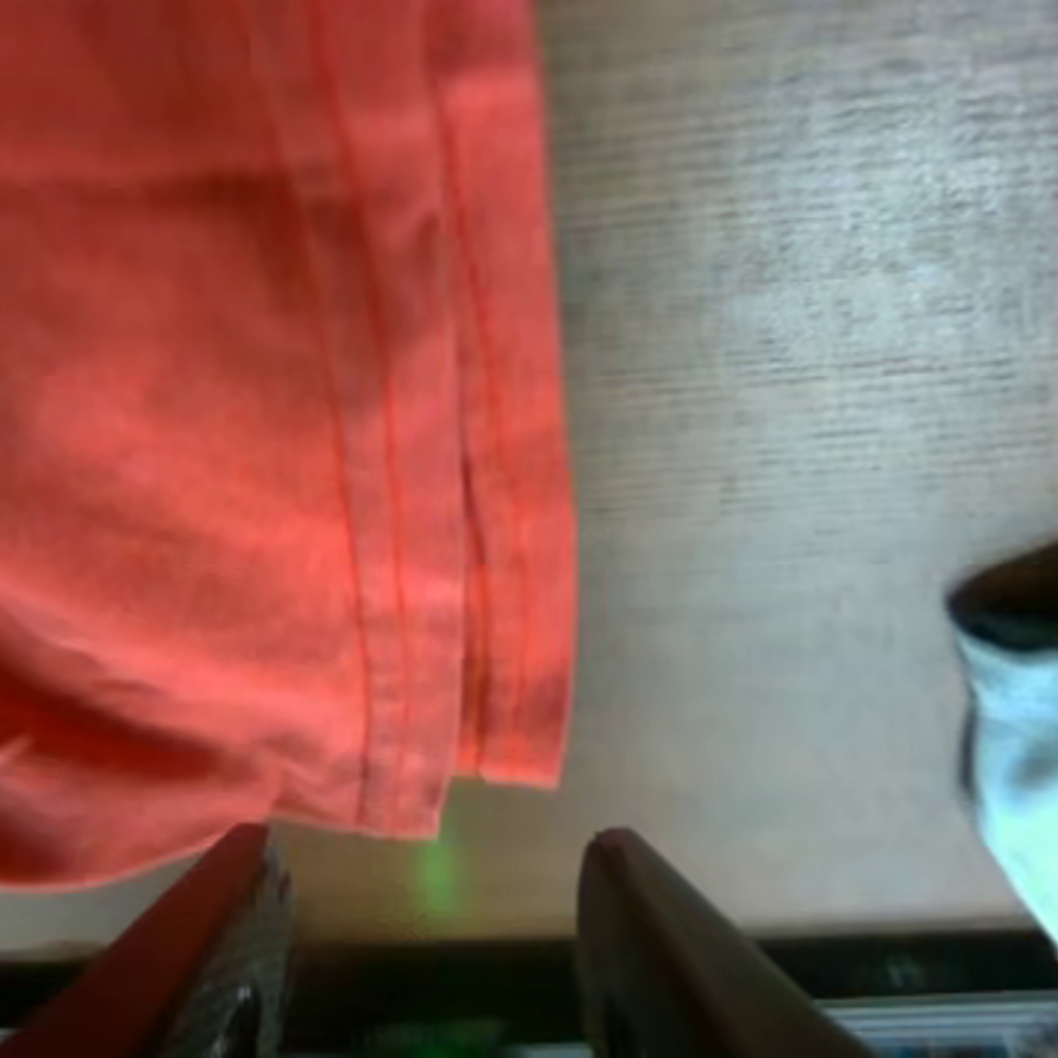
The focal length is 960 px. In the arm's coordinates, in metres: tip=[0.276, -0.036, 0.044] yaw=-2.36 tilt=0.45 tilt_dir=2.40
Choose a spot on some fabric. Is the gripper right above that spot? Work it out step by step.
Fabric: pixel (36, 524)
Where the gripper would land: (422, 511)
Gap right in the picture ≈ -0.051 m
Gap up in the picture ≈ 0.000 m
Picture right, in the arm's axes = (cos(yaw), sin(yaw)) = (cos(-2.36), sin(-2.36)) = (-0.710, -0.704)
Picture up, in the arm's axes = (-sin(yaw), cos(yaw)) = (0.704, -0.710)
Move = gap right * picture right + gap up * picture up = -0.051 * (-0.710, -0.704) + 0.000 * (0.704, -0.710) = (0.036, 0.036) m
Goal = tip + move = (0.276, -0.036) + (0.036, 0.036) = (0.312, 0.000) m
Distance to move = sqrt(0.036^2 + 0.036^2) = 0.051 m
Lined up (within 0.02 m)? 0.051 >= 0.02, so no
